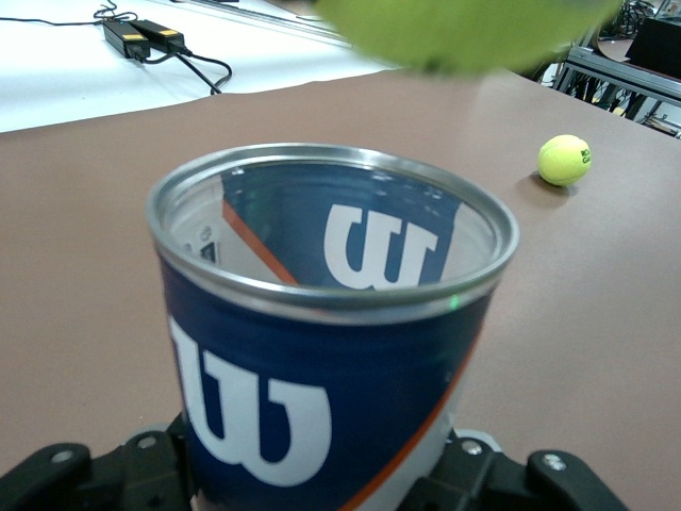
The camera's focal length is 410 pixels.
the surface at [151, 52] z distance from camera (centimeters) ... 74.4
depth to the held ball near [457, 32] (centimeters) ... 14.9
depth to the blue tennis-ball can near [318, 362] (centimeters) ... 7.3
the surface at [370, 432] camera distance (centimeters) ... 8.3
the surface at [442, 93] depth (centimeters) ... 79.9
